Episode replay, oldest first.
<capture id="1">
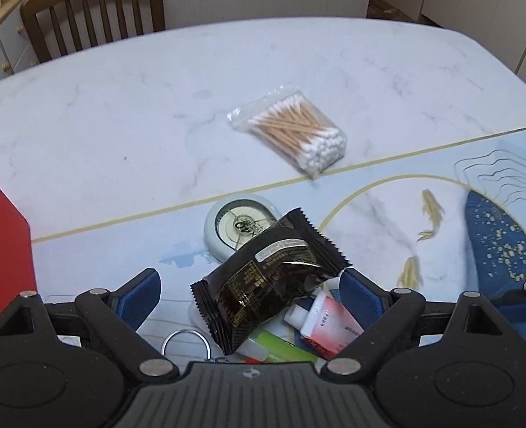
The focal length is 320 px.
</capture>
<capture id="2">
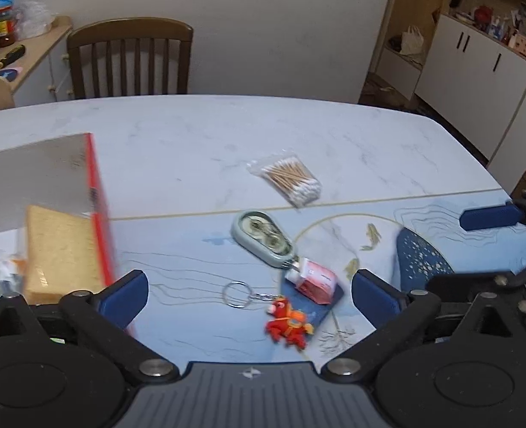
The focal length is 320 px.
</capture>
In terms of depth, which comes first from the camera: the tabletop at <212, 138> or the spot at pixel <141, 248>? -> the spot at pixel <141, 248>
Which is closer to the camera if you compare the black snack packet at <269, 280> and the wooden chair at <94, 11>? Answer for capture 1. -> the black snack packet
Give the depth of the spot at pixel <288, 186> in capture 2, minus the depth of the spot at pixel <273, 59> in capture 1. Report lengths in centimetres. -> 5.8 centimetres
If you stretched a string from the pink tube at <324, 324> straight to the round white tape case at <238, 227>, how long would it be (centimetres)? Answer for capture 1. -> 8.3 centimetres
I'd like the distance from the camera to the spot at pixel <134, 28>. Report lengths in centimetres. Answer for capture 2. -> 89.3 centimetres
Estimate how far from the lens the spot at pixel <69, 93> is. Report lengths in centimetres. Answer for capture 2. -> 89.8 centimetres
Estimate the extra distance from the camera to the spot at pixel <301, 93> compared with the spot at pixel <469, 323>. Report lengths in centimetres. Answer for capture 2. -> 129.3 centimetres
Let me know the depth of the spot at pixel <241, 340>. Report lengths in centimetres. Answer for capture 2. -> 27.5 centimetres
